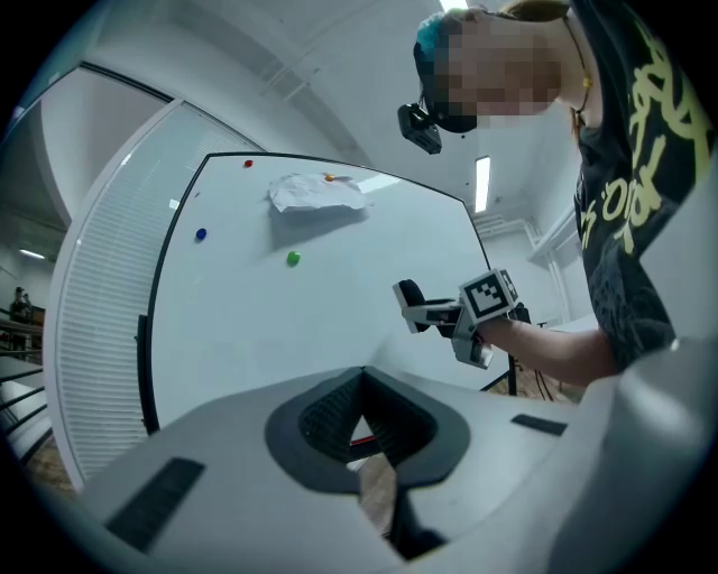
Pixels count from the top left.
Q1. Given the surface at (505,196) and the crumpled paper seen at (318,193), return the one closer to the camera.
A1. the crumpled paper seen at (318,193)

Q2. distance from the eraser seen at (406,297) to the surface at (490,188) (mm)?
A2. 3177 millimetres

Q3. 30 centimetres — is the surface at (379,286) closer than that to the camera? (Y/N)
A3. N

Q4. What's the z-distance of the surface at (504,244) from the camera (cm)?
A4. 246.1 centimetres

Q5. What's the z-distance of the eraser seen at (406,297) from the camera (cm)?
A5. 34.3 centimetres

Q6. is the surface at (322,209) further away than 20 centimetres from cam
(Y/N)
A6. Y

